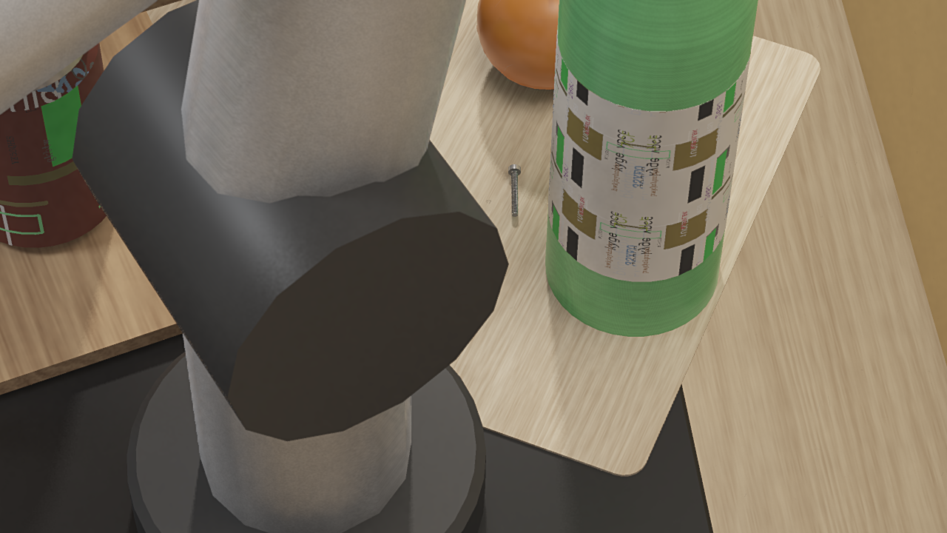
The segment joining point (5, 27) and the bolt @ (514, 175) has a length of 48 cm.
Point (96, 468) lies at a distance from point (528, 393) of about 18 cm.
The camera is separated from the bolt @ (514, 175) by 116 cm.
